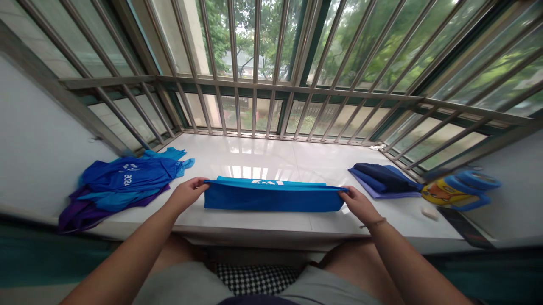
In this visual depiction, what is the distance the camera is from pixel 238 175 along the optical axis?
149.8cm

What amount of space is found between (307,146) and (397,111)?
2.016ft

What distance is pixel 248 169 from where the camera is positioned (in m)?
1.360

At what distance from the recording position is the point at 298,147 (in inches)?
38.50

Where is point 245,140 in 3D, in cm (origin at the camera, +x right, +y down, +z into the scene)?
(-16.9, -7.6, 98.9)

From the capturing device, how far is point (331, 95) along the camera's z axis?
0.701m

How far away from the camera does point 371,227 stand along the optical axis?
1.191 feet

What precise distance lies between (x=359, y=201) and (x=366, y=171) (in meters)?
0.306

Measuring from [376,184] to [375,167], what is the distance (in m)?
0.113

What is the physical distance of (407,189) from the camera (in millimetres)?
608

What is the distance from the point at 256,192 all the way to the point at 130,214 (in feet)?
1.429

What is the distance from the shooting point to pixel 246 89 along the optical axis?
2.448 ft

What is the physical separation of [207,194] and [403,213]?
2.554ft

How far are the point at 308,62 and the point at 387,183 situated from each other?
0.842 meters

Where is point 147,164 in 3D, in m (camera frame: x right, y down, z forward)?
(-0.556, 0.100, 0.608)

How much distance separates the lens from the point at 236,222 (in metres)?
0.442

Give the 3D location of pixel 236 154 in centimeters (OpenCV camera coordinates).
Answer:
(-27.7, 7.6, 115.8)

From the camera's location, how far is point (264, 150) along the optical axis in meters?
1.095
